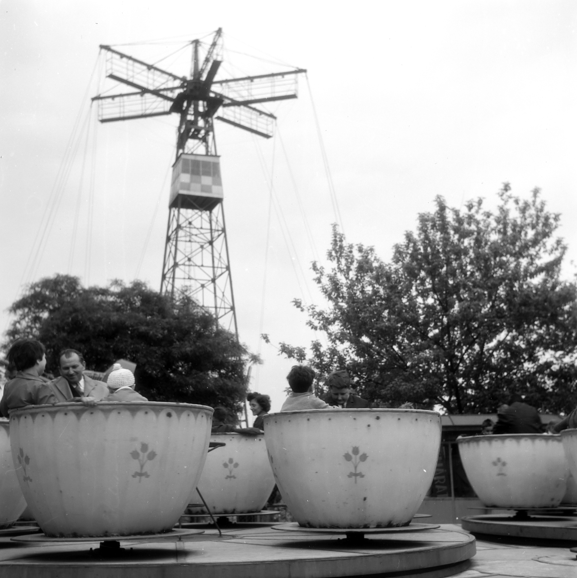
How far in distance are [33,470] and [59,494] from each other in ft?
0.74

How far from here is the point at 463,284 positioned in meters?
20.2

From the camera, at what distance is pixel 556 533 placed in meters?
6.21

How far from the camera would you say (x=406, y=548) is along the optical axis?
475cm

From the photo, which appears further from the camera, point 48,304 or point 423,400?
point 48,304

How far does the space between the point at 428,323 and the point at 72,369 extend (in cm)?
1629

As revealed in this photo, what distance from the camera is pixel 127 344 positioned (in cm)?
2904

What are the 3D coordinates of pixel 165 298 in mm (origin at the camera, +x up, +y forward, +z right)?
(-399, 31678, -5143)

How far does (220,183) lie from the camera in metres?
35.9

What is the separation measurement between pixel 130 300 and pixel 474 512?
21137 millimetres

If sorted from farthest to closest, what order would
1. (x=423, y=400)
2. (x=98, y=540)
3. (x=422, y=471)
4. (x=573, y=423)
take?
(x=423, y=400), (x=573, y=423), (x=422, y=471), (x=98, y=540)

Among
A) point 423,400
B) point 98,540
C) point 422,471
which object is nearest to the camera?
point 98,540

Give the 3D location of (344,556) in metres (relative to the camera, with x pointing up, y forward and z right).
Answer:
(-1.48, 4.17, 0.31)

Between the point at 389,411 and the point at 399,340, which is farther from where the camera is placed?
the point at 399,340

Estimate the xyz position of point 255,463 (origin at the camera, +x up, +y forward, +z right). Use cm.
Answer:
(-164, 708, -31)

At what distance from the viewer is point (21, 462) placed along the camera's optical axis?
425cm

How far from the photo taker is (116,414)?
13.3 feet

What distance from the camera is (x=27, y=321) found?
2996 centimetres

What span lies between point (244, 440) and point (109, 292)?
2515cm

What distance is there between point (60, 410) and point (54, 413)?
0.12ft

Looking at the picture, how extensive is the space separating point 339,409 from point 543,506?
351 cm

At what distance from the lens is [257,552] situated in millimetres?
4639
